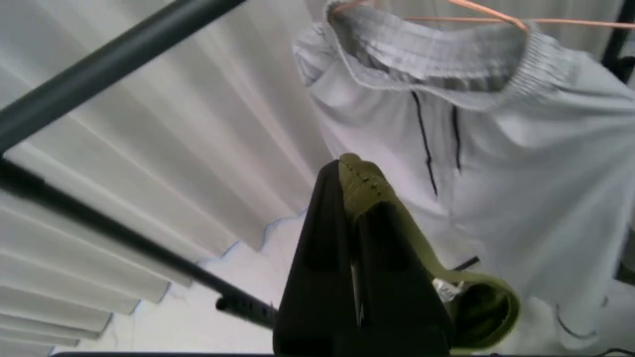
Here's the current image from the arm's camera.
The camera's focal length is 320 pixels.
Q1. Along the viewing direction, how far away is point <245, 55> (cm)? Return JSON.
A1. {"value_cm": 89.8}

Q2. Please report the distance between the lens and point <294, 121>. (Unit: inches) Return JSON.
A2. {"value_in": 43.7}

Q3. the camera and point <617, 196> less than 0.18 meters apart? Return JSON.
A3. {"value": false}

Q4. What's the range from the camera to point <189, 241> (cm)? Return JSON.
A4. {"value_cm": 140.1}

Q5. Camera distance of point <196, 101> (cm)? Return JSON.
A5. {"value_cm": 95.1}

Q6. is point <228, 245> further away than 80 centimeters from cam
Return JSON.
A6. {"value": true}

